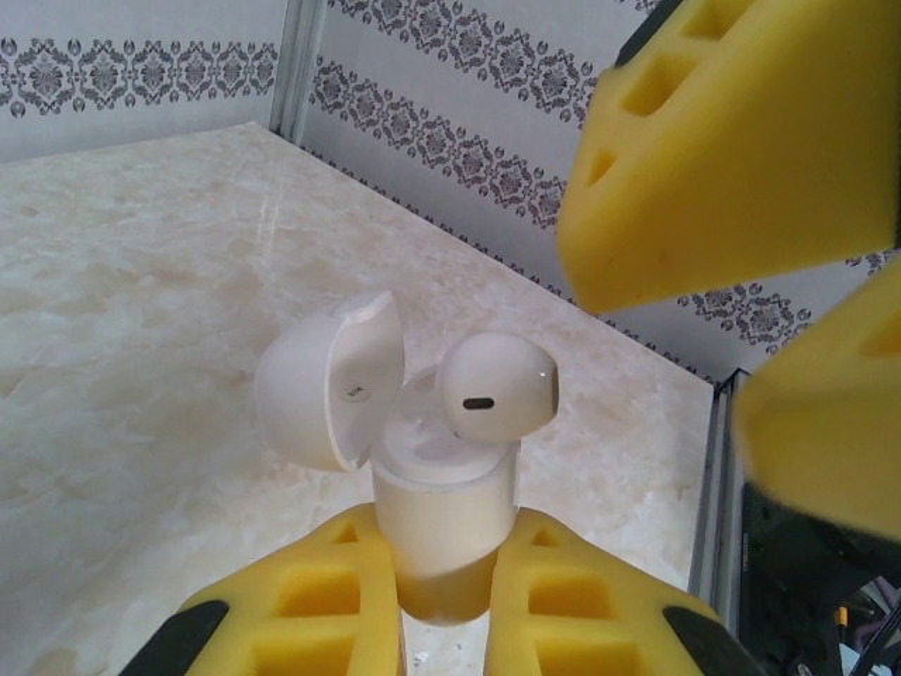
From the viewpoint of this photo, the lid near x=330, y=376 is 3 in away.
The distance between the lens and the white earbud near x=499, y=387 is 3 in.
